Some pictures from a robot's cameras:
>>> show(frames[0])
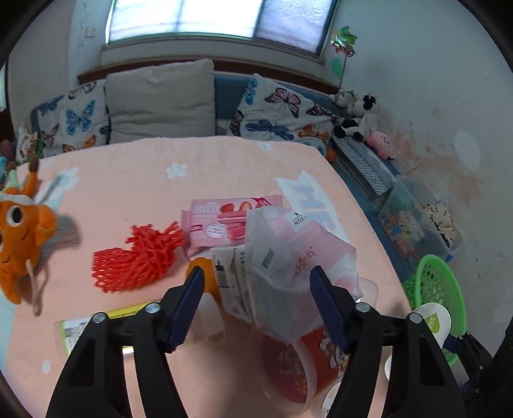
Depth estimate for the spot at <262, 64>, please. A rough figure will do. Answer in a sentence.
From the lens, the spot at <262, 64> is about 118 cm away.
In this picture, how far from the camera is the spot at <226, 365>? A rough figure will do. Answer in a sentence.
From where the picture was taken, the spot at <226, 365> is about 15 cm away.
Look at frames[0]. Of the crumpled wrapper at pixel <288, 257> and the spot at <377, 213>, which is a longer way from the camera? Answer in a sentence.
Of the crumpled wrapper at pixel <288, 257> and the spot at <377, 213>, the one sitting further away is the spot at <377, 213>.
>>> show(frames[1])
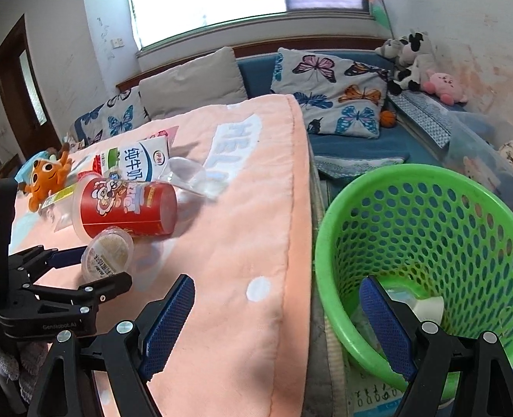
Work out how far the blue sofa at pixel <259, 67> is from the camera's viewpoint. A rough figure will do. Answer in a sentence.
The blue sofa at pixel <259, 67> has a depth from the camera of 111 cm.
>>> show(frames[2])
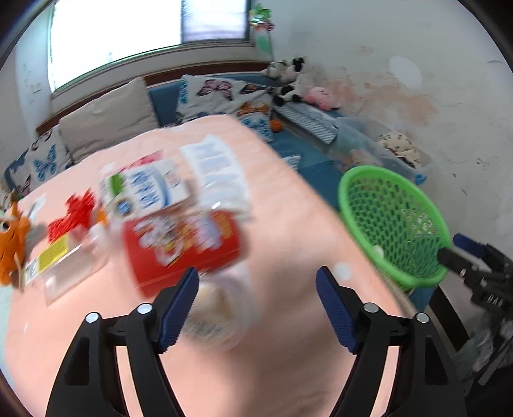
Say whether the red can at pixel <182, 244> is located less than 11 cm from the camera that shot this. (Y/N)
N
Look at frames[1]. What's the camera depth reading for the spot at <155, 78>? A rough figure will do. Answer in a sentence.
Relative to the camera, the spot at <155, 78> sits at a depth of 113 cm.
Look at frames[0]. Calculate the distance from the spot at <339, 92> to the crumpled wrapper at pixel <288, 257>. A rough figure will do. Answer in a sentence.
A string stretched from the spot at <339, 92> to the crumpled wrapper at pixel <288, 257> would measure 140 cm.
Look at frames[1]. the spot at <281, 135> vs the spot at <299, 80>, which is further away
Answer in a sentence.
Depth comparison of the spot at <281, 135> and the spot at <299, 80>: the farther is the spot at <299, 80>.
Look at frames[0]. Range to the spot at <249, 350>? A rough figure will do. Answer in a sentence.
From the lens, the spot at <249, 350> is about 17 cm away.
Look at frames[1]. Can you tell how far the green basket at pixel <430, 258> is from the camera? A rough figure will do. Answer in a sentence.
From where the picture was taken, the green basket at pixel <430, 258> is about 31 cm away.
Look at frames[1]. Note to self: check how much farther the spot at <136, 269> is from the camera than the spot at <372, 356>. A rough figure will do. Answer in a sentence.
From the camera, the spot at <136, 269> is more distant than the spot at <372, 356> by 10 cm.
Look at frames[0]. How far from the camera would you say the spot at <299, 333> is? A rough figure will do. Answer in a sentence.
Seen from the camera, the spot at <299, 333> lies at a depth of 11 cm.
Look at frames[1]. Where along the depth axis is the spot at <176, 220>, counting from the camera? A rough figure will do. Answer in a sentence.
From where the picture was taken, the spot at <176, 220> is about 27 cm away.
